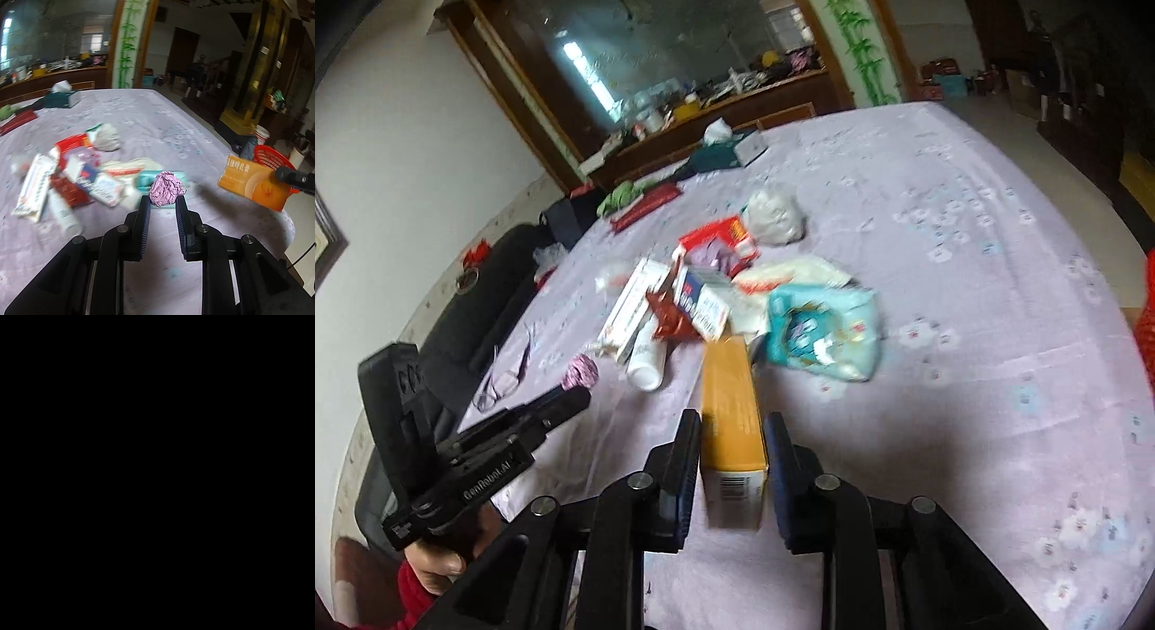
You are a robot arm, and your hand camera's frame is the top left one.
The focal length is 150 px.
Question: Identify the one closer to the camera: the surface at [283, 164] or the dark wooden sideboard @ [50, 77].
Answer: the surface at [283, 164]

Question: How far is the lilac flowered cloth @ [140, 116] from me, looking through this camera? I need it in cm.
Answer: 47.5 centimetres

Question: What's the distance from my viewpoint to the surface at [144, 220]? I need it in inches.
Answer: 3.6 inches

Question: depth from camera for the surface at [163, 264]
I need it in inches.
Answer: 6.1 inches

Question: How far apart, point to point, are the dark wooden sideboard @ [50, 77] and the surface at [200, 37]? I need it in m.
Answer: 5.103 metres

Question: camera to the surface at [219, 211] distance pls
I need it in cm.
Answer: 23.1 centimetres

